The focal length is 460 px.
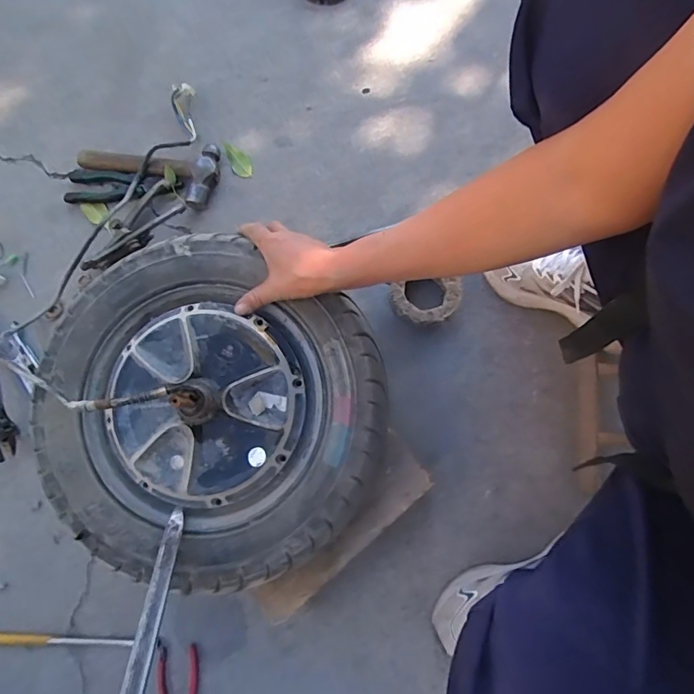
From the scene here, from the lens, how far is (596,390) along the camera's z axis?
64.2 cm

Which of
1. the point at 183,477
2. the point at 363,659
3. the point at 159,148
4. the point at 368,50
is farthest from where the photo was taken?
the point at 368,50

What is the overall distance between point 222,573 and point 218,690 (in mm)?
248

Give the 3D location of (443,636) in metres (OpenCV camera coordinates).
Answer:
(0.117, 0.354, 0.576)

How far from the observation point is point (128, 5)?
81.6 centimetres

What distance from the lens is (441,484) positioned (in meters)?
0.645

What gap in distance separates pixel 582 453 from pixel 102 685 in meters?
0.704

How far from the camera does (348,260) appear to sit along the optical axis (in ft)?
1.466

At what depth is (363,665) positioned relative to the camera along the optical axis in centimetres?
60.0

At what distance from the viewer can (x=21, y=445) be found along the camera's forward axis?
659mm

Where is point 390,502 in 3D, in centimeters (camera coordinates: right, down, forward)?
(5.2, 18.7, 56.1)

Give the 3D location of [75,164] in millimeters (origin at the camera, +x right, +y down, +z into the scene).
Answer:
(-457, -307, 740)

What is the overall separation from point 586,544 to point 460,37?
835mm

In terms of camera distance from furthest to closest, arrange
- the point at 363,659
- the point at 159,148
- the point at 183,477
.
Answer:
the point at 159,148 → the point at 363,659 → the point at 183,477

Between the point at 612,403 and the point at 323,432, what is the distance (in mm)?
406

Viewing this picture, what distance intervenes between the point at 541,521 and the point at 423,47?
2.609ft

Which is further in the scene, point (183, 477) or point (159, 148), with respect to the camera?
point (159, 148)

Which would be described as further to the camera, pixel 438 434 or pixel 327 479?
pixel 438 434

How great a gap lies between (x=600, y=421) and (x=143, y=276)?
614 millimetres

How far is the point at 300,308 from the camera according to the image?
0.507 m

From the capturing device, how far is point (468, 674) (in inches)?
10.13

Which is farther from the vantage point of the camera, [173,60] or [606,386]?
[173,60]

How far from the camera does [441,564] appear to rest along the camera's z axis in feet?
2.058
